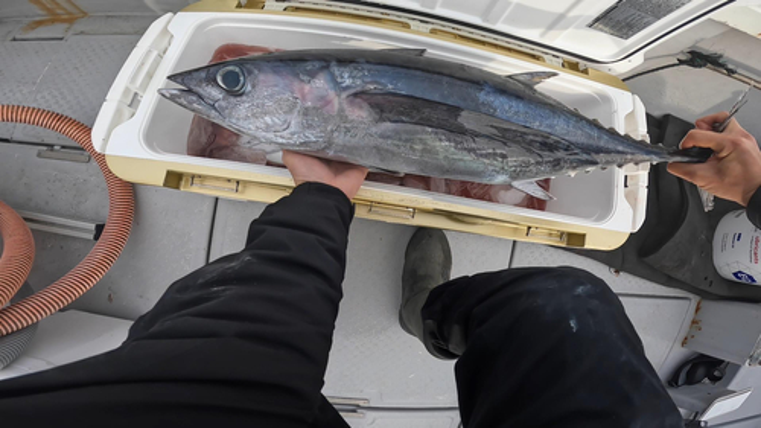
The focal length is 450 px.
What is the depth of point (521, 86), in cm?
77.2
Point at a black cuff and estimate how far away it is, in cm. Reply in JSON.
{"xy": [324, 194], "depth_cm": 70.1}
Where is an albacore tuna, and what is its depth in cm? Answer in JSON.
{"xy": [407, 118], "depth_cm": 72.6}
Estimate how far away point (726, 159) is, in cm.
84.0
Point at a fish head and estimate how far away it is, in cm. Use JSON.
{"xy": [239, 96], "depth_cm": 67.6}
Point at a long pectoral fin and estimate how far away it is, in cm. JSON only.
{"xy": [475, 128], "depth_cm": 74.5}
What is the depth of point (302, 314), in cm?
57.7
